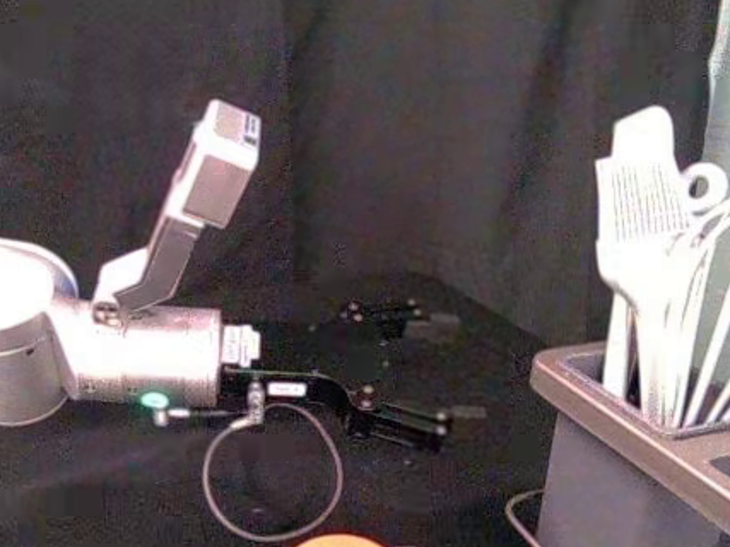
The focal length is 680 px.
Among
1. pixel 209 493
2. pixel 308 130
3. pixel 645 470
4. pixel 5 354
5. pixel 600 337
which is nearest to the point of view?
pixel 645 470

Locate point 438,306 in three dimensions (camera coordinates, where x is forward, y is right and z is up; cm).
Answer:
(78.7, 8.3, -3.9)

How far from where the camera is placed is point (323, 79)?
766 mm

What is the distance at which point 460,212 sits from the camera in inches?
34.57

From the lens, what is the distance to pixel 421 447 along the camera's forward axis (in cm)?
36.7

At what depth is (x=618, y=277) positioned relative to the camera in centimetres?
25.9

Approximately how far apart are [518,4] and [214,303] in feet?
1.578

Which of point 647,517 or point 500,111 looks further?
point 500,111

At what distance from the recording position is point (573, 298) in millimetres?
926

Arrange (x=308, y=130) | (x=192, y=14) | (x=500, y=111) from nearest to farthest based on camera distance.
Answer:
1. (x=192, y=14)
2. (x=308, y=130)
3. (x=500, y=111)

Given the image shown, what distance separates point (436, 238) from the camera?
2.902 feet

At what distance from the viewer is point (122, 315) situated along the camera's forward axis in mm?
342

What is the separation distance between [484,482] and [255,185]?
439mm

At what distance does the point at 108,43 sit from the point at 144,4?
5.4 cm

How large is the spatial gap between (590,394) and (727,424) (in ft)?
0.149

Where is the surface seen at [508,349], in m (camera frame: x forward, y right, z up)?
(0.691, 0.143, -0.077)

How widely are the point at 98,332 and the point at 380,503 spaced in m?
0.217

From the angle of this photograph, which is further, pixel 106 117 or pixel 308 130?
pixel 308 130

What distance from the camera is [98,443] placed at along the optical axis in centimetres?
48.2

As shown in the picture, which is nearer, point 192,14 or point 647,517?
point 647,517

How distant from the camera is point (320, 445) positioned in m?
0.491

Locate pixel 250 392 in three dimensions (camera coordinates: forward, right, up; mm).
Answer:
(359, -62, -65)

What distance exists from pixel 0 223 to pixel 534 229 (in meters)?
0.645
